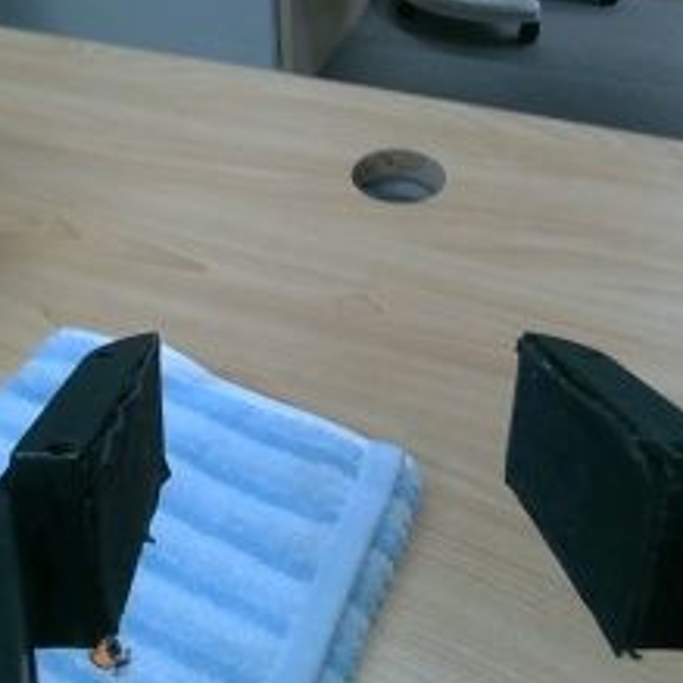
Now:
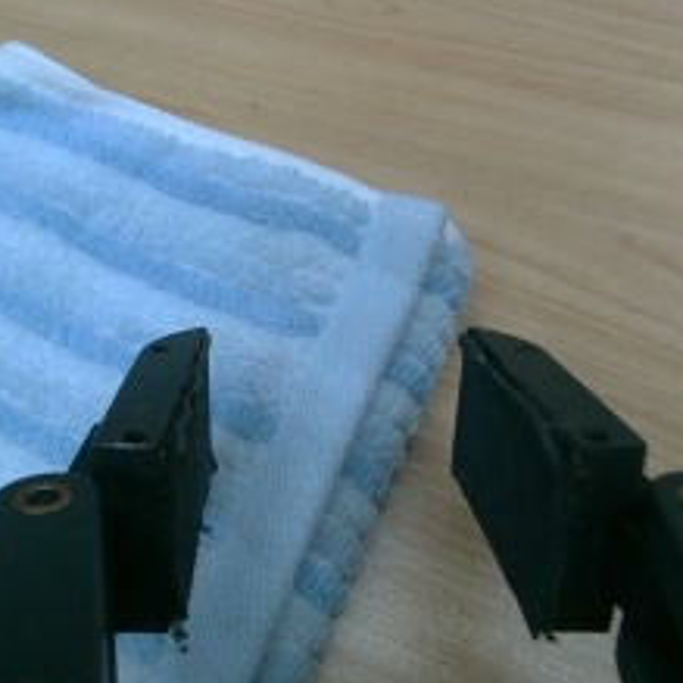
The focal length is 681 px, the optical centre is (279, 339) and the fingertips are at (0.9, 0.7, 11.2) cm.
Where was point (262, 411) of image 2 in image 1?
[307, 564]
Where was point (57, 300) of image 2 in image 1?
[189, 500]
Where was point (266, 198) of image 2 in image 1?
[306, 443]
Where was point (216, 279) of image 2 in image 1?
[279, 488]
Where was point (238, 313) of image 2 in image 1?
[292, 508]
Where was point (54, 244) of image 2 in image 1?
[187, 468]
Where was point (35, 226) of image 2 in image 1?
[176, 457]
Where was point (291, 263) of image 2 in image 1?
[320, 481]
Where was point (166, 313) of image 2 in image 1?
[251, 508]
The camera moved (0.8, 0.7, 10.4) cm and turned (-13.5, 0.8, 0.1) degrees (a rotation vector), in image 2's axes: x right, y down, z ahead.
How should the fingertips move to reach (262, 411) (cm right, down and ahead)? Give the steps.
In image 1: (307, 564)
Lens distortion: small
Without the rotation = (307, 564) rotated by (13.5, -0.8, -0.1) degrees = (297, 396)
Parallax in x = 297 - 262 = 35 px
Pixels from centre = 297 - 279 = 18 px
Depth = (focal length · move right - pixels from centre · move ahead) / parallax = (681 · 0.8 - 18 · 10.4) / 35 = (544.8 - 187.2) / 35 = 357.6 / 35 = 10.2 cm
Right of the camera = (x - centre x) · depth / focal length = (262 - 279) · 10.2 / 681 = -0.3 cm
Down from the camera = (y - centre y) · depth / focal length = (411 - 339) · 10.2 / 681 = 1.1 cm
From the fingertips = (right, down, depth) - fingertips = (-0.3, 1.1, 10.2) - (0.9, 0.7, 11.2) = (-1.2, 0.4, -1.0) cm
Would the fingertips close on that exact spot? yes
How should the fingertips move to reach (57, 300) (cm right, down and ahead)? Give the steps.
In image 1: (189, 500)
Lens distortion: small
Without the rotation = (189, 500) rotated by (13.5, -0.8, -0.1) degrees = (182, 337)
Parallax in x = 182 - 57 = 125 px
Pixels from centre = 182 - 279 = -97 px
Depth = (focal length · move right - pixels from centre · move ahead) / parallax = (681 · 0.8 - (-97) · 10.4) / 125 = (544.8 - (-1008.8)) / 125 = 1553.6 / 125 = 12.4 cm
Right of the camera = (x - centre x) · depth / focal length = (57 - 279) · 12.4 / 681 = -4.0 cm
Down from the camera = (y - centre y) · depth / focal length = (300 - 339) · 12.4 / 681 = -0.7 cm
From the fingertips = (right, down, depth) - fingertips = (-4.0, -0.7, 12.4) - (0.9, 0.7, 11.2) = (-4.9, -1.4, 1.2) cm
Would the fingertips close on that exact spot? no
